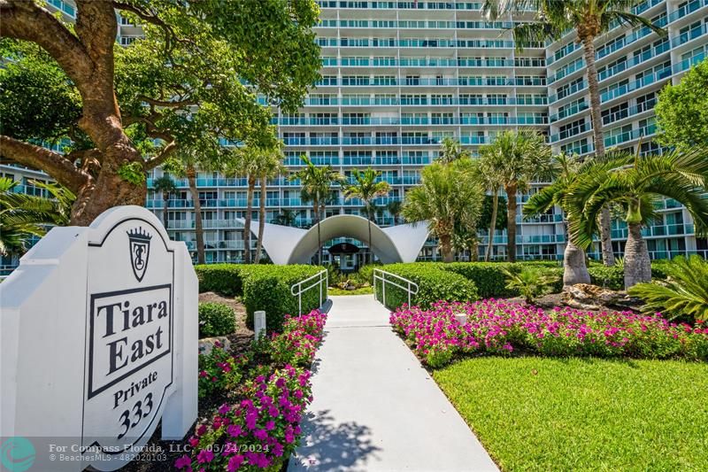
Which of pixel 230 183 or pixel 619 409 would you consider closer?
pixel 619 409

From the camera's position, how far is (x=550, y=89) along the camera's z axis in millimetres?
37938

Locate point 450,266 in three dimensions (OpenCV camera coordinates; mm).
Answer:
(3965, 1267, 13070)

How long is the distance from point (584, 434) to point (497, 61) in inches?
1749

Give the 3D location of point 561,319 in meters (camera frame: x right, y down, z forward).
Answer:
(4.43, 1.78, 6.82)

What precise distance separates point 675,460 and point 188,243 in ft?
128

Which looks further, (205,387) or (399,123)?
(399,123)

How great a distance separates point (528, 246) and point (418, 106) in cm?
2032

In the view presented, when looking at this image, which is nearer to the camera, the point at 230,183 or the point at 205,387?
the point at 205,387

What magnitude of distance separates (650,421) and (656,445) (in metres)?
0.52

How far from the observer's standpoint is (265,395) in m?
3.39

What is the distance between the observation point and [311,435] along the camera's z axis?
3678mm

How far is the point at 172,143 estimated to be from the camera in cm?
687

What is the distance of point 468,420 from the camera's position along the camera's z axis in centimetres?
389

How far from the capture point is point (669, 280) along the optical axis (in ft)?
24.7

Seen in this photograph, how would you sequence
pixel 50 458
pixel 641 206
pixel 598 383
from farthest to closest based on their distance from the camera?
pixel 641 206
pixel 598 383
pixel 50 458

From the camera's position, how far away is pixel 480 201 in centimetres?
1727

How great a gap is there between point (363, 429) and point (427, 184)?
587 inches

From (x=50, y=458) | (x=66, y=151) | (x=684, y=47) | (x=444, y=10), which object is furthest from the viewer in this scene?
(x=444, y=10)

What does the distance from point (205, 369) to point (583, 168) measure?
12264 mm

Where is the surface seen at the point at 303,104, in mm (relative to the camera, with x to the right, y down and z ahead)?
(-1085, -2792, 6809)

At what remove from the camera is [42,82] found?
633 cm

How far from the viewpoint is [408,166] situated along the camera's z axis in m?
36.2
